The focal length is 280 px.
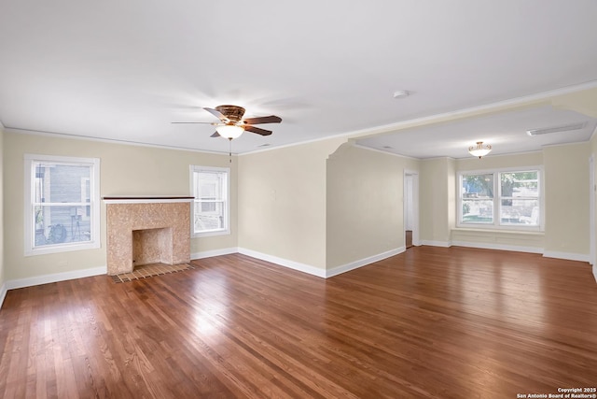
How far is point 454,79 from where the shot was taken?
101 inches

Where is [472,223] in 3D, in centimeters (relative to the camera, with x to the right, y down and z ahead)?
(509, 71, 829)

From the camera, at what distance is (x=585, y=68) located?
7.70ft

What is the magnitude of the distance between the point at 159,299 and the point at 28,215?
2.75m

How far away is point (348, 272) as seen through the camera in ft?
18.1

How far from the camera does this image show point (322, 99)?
3.11 m

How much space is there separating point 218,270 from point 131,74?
403 centimetres

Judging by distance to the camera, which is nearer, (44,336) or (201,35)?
(201,35)

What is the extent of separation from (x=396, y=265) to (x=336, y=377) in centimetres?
410

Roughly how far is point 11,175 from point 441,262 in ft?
26.7

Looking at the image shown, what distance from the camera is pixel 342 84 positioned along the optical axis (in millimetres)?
2697

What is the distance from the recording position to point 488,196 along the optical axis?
26.3ft

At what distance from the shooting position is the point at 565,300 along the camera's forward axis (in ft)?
13.0

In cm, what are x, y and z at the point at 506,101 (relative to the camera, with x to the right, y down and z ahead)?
(229, -107, 311)

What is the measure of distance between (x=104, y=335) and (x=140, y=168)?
3.61 metres

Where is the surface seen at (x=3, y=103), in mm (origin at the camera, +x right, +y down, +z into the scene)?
(-3378, -1099, 3242)

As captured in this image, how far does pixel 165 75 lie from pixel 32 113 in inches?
100

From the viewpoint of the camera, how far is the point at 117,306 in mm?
3818

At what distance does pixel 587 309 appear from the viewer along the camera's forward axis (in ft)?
11.9

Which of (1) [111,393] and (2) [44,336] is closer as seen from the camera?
(1) [111,393]

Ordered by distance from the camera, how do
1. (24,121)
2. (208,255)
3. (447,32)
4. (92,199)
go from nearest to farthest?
(447,32)
(24,121)
(92,199)
(208,255)

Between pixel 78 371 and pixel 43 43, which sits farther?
pixel 78 371

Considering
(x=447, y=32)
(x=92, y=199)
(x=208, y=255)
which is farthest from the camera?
(x=208, y=255)
